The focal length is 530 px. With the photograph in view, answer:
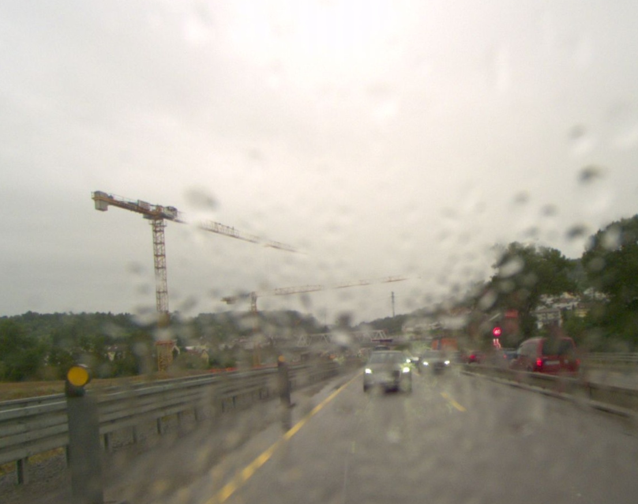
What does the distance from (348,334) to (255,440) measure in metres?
37.9

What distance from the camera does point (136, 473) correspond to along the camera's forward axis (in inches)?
296

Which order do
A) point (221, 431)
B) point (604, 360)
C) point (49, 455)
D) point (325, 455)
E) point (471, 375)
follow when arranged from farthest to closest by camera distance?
1. point (604, 360)
2. point (471, 375)
3. point (221, 431)
4. point (325, 455)
5. point (49, 455)

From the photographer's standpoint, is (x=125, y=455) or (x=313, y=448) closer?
(x=313, y=448)

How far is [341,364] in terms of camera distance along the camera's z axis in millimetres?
40550

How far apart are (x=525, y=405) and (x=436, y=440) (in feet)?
17.3

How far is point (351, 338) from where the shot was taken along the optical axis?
47149 millimetres

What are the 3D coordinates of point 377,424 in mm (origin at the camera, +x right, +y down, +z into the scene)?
(1312, 3702, 10767)

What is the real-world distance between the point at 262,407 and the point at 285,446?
686 centimetres

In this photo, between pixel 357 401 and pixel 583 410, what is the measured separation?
6.87 metres

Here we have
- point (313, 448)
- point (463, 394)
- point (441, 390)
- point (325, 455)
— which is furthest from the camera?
point (441, 390)

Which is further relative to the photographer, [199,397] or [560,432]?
[199,397]

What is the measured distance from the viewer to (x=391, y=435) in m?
9.32

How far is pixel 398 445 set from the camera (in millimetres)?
8343

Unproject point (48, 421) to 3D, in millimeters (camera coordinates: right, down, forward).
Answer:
(-3580, 2325, 7258)

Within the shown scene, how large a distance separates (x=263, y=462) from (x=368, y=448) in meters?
1.73

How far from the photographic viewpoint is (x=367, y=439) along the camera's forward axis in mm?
8982

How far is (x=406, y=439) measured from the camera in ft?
29.8

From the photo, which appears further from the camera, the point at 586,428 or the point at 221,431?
the point at 221,431

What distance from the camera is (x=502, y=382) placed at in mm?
20115

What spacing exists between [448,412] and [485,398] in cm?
335

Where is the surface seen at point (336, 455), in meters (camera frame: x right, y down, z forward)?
(0.30, 3.19, 7.83)

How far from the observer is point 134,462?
334 inches
